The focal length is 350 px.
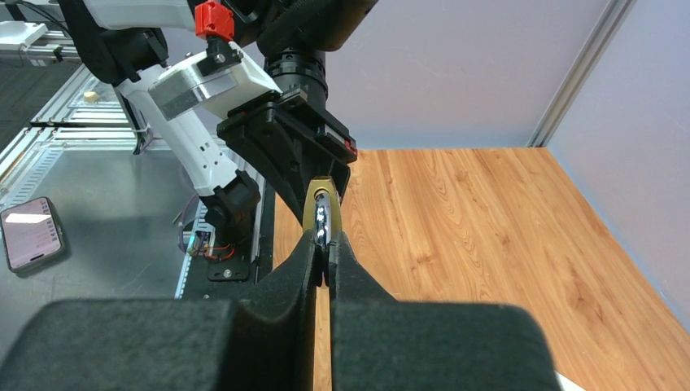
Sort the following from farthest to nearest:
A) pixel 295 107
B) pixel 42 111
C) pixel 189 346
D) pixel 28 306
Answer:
pixel 42 111, pixel 28 306, pixel 295 107, pixel 189 346

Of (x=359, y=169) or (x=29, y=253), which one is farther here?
(x=359, y=169)

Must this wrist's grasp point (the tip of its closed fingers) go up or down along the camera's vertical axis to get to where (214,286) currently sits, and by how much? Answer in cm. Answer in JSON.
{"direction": "down", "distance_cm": 13.8}

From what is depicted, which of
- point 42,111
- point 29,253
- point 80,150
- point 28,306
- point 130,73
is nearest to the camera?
point 130,73

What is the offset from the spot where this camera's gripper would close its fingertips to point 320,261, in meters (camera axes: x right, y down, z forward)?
(-0.001, 0.001, -0.042)

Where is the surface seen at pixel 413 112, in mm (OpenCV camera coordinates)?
(177, -199, 859)

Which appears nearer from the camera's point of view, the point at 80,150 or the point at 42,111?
the point at 80,150

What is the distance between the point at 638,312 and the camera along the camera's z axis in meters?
0.612

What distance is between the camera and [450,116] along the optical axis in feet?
2.873

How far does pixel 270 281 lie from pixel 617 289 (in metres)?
0.778

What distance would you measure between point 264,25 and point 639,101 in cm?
74.9

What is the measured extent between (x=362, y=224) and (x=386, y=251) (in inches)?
3.00

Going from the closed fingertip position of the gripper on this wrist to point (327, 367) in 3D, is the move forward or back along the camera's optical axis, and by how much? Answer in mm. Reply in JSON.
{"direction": "back", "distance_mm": 92}

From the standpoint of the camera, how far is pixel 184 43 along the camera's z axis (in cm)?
69.3

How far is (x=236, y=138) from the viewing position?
256 mm

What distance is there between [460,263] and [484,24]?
0.489m

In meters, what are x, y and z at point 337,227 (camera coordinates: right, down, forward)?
(-0.002, 0.015, 0.149)

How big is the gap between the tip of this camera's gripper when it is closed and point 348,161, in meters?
0.169

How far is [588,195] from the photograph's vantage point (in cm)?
79.9

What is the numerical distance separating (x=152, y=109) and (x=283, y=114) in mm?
319

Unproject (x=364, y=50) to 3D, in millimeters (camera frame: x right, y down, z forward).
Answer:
(47, -302, 736)

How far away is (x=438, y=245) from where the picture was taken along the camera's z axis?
0.683 metres

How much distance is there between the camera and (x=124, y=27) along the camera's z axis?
0.395 metres

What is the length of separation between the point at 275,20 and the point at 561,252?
683 millimetres

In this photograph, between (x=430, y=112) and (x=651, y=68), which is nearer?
(x=651, y=68)

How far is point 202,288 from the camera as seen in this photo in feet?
1.923

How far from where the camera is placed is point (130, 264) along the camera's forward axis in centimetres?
60.9
